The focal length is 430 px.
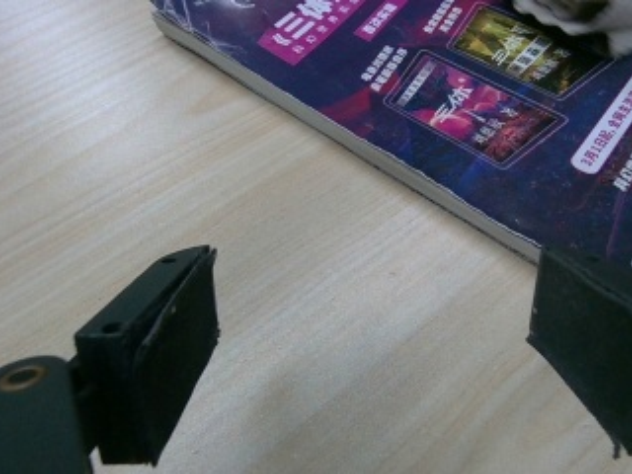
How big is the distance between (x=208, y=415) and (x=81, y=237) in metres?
0.083

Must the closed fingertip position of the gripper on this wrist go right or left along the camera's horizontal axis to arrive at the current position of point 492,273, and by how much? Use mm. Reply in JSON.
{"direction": "right", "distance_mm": 44}

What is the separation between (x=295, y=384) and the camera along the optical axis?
0.130 metres

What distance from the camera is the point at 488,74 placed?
0.592ft

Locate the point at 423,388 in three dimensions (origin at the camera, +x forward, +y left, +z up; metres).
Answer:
(0.126, -0.032, -0.045)

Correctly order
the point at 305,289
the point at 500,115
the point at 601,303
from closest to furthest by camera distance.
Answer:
the point at 601,303
the point at 305,289
the point at 500,115

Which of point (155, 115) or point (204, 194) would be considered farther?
point (155, 115)

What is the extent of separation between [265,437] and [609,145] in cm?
15.9

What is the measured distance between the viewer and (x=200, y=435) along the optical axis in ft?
0.409

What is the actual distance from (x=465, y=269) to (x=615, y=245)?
4.8 centimetres

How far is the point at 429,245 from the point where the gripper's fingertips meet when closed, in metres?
0.044

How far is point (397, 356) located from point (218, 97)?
0.452 ft

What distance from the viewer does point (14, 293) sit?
0.153 m

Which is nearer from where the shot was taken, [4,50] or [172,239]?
[172,239]

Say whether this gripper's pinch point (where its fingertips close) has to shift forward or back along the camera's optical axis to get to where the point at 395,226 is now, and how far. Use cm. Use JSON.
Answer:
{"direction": "forward", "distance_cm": 4.2}

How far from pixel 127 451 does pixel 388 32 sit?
194 mm

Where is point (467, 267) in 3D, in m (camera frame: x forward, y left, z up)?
(0.144, -0.052, -0.010)

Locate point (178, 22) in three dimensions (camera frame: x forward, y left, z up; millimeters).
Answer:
(207, 65, 102)

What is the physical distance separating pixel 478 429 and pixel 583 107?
133mm

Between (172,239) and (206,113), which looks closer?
(172,239)

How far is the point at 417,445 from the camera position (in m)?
0.118

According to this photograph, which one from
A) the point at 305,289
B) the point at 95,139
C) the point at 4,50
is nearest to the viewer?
the point at 305,289

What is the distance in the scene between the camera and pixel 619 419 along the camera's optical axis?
0.217ft

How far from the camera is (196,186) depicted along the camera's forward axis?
0.561 ft

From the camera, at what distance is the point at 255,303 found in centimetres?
14.4

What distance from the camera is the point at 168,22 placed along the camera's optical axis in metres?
0.210

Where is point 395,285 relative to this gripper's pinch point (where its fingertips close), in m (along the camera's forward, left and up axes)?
(0.030, -0.011, -0.009)
